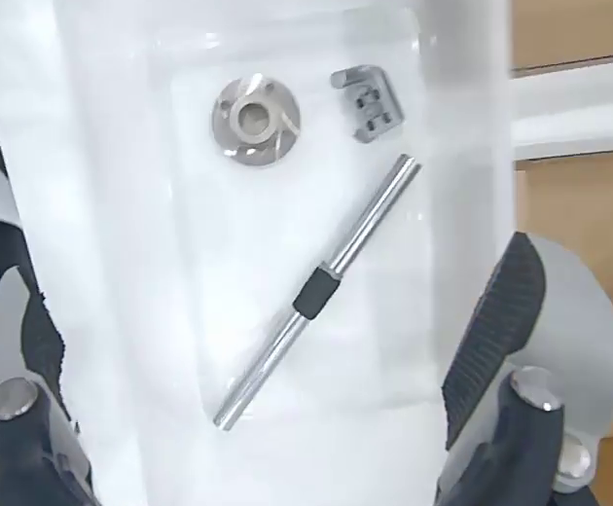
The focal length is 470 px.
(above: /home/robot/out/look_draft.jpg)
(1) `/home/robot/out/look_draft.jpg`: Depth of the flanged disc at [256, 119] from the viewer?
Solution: 298mm
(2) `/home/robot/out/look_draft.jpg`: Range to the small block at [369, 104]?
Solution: 294mm
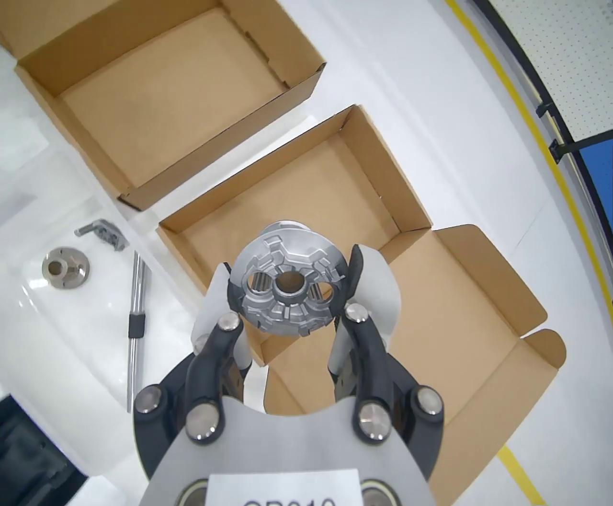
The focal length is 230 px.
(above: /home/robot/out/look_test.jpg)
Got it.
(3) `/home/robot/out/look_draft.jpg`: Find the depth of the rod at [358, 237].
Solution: 316mm
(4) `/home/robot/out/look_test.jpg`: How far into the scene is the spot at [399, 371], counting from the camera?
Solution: 77mm
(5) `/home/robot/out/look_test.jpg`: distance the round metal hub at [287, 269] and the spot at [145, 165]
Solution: 314mm
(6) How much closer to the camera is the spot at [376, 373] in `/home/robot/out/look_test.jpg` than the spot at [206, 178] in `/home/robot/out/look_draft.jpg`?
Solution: 240mm
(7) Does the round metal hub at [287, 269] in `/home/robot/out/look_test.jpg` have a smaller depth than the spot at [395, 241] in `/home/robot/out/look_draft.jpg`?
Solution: yes
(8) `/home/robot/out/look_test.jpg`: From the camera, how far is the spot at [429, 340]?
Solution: 308mm
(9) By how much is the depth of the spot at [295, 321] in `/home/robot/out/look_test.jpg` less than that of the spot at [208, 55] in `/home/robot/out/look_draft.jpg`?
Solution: 175mm
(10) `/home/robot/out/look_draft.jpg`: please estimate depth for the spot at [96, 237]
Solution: 315mm
